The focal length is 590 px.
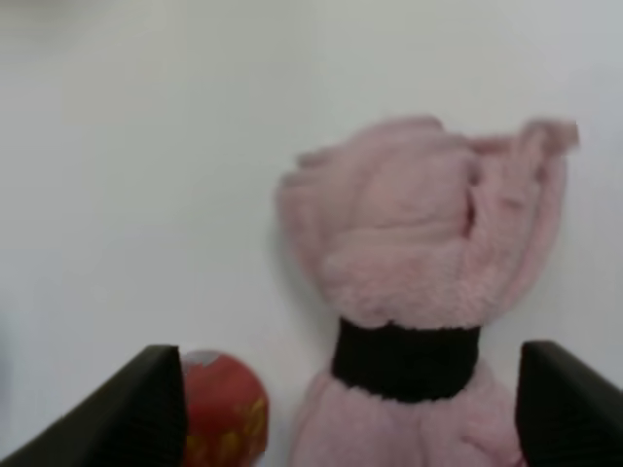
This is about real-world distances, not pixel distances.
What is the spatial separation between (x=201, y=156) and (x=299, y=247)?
0.077 metres

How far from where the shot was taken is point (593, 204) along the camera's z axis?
21.8cm

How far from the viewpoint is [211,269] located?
261 mm

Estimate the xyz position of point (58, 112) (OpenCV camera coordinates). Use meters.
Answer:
(-0.117, -0.055, 0.279)

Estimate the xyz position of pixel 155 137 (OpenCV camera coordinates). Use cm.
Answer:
(-6.9, -4.1, 26.6)

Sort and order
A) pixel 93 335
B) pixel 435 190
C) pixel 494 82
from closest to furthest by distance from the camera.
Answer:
pixel 435 190
pixel 494 82
pixel 93 335

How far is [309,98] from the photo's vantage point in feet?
0.809

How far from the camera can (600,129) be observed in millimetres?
218

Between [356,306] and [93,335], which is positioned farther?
[93,335]

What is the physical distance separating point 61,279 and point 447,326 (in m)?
0.185

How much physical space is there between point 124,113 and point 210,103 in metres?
0.042

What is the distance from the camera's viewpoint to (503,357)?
22.9 cm

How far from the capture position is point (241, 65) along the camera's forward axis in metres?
0.254

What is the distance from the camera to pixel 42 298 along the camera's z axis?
0.285m

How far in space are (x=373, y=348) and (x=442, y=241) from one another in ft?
0.143

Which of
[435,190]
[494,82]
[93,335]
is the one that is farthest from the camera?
[93,335]

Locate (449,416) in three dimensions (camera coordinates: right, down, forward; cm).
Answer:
(4.7, 6.3, 20.2)

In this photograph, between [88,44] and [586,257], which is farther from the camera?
[88,44]

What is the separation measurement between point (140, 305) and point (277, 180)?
8.7cm

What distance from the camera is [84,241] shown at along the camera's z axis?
0.914ft

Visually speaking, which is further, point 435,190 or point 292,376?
point 292,376

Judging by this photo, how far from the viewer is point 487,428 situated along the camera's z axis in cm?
20.3

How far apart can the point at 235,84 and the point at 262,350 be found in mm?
115
